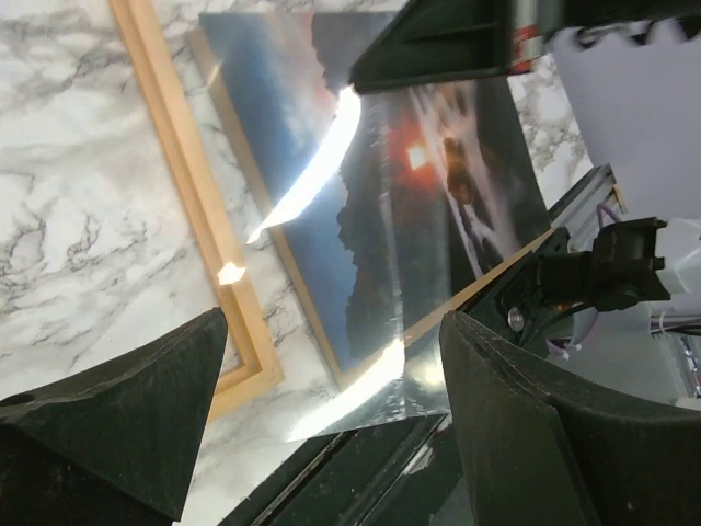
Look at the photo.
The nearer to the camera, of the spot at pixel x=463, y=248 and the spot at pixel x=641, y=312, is the spot at pixel x=463, y=248.
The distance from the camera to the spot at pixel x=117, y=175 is 28 cm.
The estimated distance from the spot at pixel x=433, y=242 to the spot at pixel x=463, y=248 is 5 cm.
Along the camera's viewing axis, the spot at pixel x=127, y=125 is 28 cm out.
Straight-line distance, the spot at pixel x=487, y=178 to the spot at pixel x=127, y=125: 39 cm.
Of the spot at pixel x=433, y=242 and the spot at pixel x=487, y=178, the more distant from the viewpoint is the spot at pixel x=487, y=178.
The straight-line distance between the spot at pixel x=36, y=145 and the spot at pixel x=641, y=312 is 85 cm.
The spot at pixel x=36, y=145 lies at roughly 25 cm from the camera.
